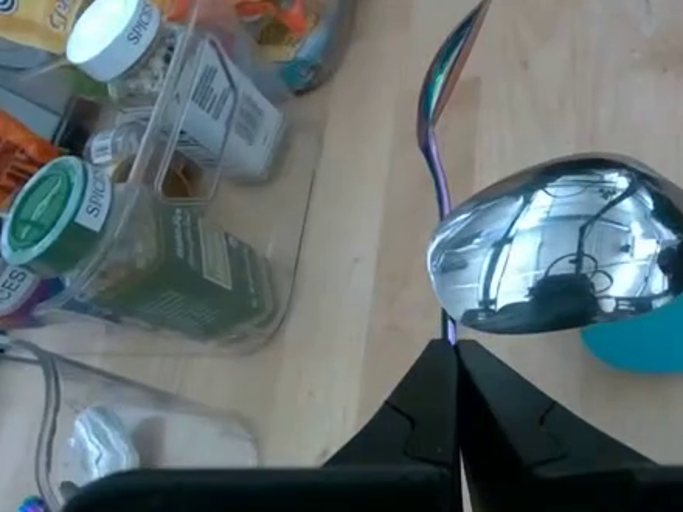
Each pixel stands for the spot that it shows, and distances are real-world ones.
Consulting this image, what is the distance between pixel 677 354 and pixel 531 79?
14.7 cm

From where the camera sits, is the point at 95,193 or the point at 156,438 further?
the point at 156,438

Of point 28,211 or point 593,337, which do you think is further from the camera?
point 28,211

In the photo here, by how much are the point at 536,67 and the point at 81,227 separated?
0.21 meters

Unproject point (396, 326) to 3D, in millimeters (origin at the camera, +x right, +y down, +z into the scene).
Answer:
(25, 32, 224)

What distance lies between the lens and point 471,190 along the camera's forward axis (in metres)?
0.23

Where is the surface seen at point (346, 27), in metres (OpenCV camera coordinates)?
(0.004, -0.146, 0.324)

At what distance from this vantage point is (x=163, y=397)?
28.3cm

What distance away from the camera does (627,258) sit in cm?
9.6

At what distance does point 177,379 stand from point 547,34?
265 millimetres

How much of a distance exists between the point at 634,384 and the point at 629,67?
0.14 m

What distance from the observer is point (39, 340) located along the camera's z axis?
0.37m

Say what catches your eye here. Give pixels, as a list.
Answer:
- thin iridescent spoon (433,162)
- silver spoon (568,264)

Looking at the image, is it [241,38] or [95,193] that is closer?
[95,193]

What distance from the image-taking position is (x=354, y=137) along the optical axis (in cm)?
28.7

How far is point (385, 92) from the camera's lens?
0.29 meters

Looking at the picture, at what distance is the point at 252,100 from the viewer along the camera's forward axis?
0.28 m

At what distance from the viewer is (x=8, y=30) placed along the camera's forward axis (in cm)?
33.1
